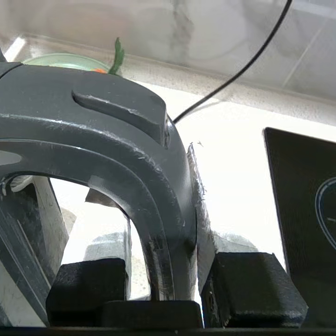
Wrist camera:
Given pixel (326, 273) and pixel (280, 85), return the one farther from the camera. pixel (280, 85)
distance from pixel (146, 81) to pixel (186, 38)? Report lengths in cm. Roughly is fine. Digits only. 10
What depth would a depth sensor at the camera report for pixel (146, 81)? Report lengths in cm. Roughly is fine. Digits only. 59
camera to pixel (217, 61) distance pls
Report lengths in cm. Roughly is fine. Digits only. 58
